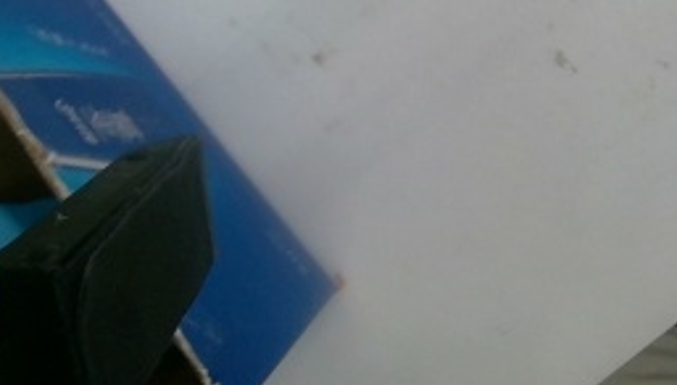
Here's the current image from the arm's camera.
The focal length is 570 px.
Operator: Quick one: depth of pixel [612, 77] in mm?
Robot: 315 mm
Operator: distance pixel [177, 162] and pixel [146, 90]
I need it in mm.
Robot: 246 mm
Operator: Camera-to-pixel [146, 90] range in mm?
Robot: 319 mm
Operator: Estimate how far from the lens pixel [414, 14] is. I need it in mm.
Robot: 331 mm
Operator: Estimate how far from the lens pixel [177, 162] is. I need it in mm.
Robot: 92 mm
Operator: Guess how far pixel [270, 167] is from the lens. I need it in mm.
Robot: 356 mm
